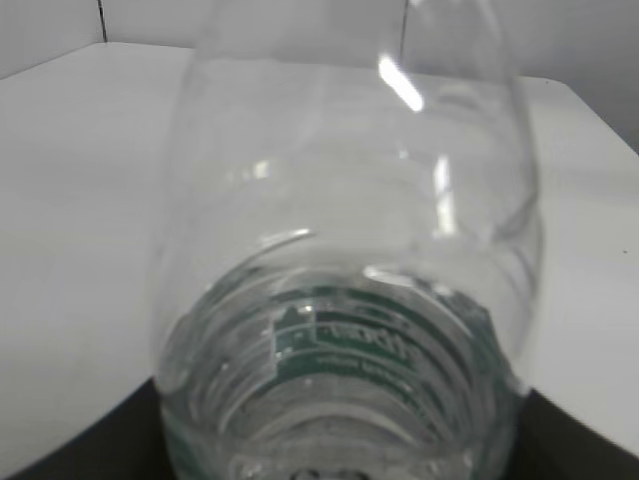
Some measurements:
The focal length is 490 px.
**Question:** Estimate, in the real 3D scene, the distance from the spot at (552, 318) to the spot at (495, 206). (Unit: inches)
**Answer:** around 4.5 inches

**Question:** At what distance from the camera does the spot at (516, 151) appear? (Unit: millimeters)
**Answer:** around 428 millimeters

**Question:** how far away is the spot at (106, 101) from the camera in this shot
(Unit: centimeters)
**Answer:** around 48.3 centimeters

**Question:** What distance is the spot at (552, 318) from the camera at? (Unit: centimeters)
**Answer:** around 24.3 centimeters

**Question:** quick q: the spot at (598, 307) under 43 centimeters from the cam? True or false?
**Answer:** true

